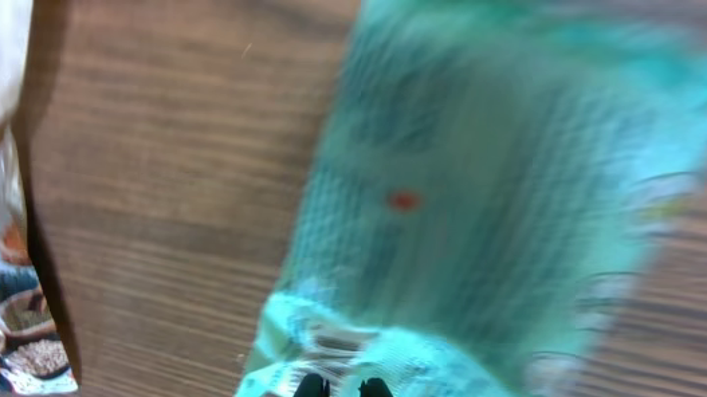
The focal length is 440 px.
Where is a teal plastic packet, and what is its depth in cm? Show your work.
Location: (495, 201)
Endpoints: (310, 173), (636, 279)
Size in the image = sqrt((636 - 310)^2 + (279 - 173)^2) = 343 px
Physical size ≈ 8.9 cm
Depth = focal length * physical size / size in the image = 440 * 8.9 / 343 = 11.4 cm
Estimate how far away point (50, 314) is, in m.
0.171
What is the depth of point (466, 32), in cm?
10.0
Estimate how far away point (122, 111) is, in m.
0.134
